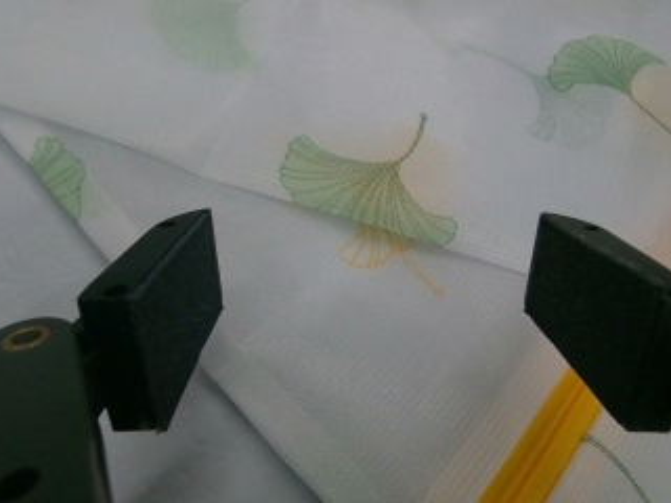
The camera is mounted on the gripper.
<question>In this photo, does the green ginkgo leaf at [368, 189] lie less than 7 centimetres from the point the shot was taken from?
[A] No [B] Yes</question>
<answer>A</answer>
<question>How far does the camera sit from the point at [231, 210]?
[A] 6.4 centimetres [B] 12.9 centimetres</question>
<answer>B</answer>
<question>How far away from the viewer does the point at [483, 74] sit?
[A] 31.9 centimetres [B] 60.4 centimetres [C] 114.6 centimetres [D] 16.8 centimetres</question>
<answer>D</answer>
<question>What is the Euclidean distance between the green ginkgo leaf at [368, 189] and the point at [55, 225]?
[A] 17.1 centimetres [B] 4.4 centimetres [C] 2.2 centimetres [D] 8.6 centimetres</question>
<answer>D</answer>
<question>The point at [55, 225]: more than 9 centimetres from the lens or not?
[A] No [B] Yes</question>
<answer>B</answer>
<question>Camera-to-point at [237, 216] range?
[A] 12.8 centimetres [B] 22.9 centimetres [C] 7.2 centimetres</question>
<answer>A</answer>
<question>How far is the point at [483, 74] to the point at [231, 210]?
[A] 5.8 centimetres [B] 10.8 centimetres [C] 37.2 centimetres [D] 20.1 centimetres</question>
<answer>B</answer>
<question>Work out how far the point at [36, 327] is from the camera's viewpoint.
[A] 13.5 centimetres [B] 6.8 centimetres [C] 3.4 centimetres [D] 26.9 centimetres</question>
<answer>B</answer>
